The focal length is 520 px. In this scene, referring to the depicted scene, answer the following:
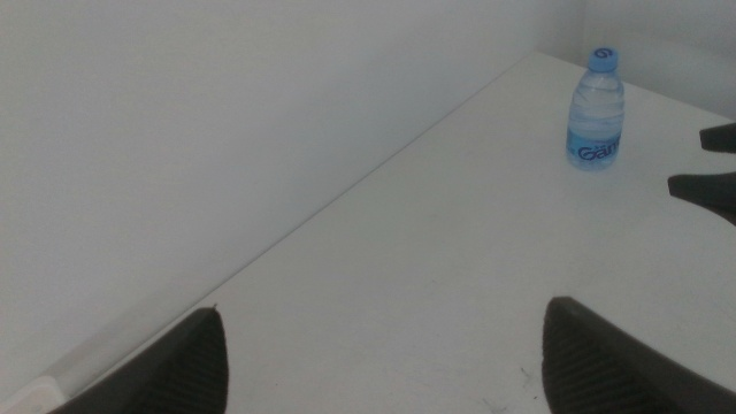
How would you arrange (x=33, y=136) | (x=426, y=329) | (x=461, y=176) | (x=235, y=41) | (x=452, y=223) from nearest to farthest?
1. (x=33, y=136)
2. (x=235, y=41)
3. (x=426, y=329)
4. (x=452, y=223)
5. (x=461, y=176)

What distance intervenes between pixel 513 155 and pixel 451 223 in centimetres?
14.7

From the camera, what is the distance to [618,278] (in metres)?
0.587

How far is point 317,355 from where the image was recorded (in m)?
0.612

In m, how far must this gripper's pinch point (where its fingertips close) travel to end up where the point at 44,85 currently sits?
0.468

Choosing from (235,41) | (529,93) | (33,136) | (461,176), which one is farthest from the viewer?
(529,93)

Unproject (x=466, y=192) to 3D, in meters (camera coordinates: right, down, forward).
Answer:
(0.129, -0.024, 0.723)

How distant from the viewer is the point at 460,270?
2.106ft

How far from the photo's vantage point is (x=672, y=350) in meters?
0.524

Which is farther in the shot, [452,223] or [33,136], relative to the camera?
[452,223]

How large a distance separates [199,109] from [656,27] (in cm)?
74.2

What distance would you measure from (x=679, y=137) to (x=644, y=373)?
2.385 feet

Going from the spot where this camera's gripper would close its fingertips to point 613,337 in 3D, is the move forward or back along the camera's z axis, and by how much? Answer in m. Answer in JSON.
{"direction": "back", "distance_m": 0.025}

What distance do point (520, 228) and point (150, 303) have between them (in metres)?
0.478

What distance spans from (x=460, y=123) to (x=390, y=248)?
25.6 cm

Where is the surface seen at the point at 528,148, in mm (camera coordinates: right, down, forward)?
(222, -88, 748)

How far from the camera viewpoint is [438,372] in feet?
1.850

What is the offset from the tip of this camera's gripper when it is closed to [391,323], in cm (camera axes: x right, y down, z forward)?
(1.7, 10.6, 49.7)

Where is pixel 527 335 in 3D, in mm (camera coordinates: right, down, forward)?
(167, 136, 569)

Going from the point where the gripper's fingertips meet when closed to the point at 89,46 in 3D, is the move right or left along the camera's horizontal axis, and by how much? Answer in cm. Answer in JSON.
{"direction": "left", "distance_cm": 25.6}

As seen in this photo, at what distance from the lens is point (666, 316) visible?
547mm

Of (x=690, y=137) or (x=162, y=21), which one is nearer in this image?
(x=162, y=21)

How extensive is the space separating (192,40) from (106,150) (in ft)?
0.456

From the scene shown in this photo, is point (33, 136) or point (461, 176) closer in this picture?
point (33, 136)

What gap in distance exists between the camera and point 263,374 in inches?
24.13

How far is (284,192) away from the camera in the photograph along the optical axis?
2.305 feet

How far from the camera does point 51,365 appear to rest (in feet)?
2.022
